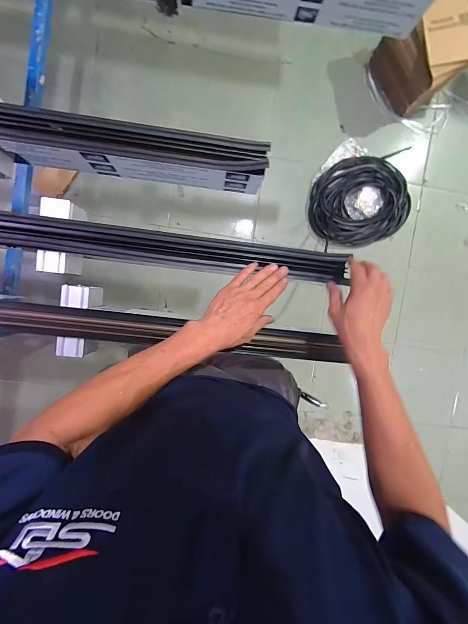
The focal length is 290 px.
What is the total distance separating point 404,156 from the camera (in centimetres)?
150.2

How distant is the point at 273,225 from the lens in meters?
1.434

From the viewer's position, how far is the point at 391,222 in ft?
4.588

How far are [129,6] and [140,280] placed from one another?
113.8 cm

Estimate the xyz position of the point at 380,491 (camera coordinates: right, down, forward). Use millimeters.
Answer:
(193, 237, 386)

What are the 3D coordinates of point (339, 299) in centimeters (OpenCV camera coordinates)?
(17.0, -2.0, 47.1)

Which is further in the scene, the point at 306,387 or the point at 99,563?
the point at 306,387

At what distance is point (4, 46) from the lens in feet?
4.265

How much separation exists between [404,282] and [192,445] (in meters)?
1.518

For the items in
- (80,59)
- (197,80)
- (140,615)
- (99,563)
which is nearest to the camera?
(140,615)

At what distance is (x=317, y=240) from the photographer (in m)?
1.417

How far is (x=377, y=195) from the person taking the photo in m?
1.388

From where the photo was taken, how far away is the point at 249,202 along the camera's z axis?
1.426m

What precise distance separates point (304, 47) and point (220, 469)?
69.14 inches

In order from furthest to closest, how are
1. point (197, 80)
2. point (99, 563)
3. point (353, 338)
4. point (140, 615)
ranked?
point (197, 80) → point (353, 338) → point (99, 563) → point (140, 615)

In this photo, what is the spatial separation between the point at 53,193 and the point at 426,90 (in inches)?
64.94

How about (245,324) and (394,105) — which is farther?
(394,105)

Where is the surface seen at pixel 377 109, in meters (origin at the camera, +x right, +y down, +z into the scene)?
(0.687, -0.969, 1.407)

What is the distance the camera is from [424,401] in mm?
1573

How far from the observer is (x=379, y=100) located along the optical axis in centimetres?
139.2

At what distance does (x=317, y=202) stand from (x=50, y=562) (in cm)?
147.8

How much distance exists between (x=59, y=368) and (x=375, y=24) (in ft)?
5.535

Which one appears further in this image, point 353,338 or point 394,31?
point 394,31
